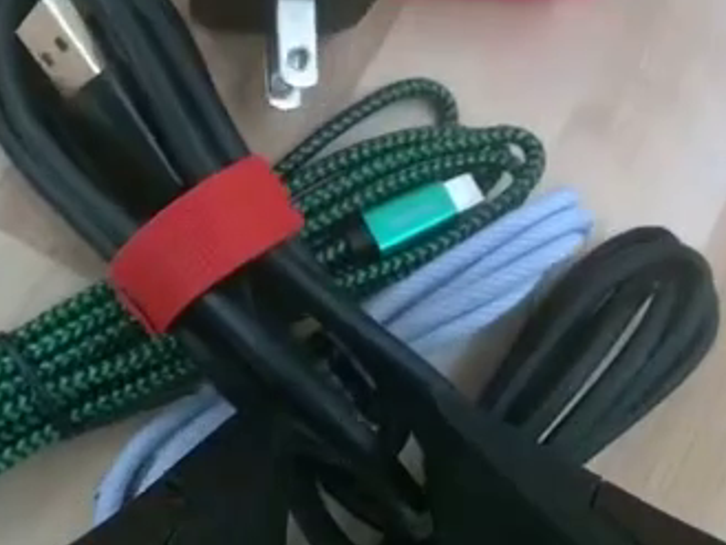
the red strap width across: 1.3 cm
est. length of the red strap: 2.7 cm
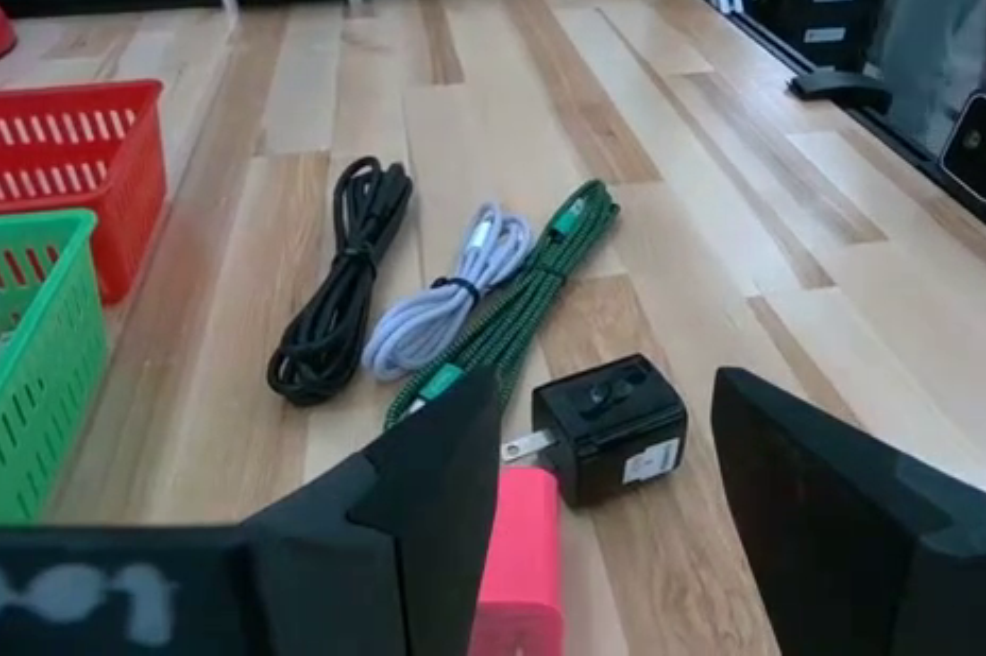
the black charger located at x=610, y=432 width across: 4.5 cm
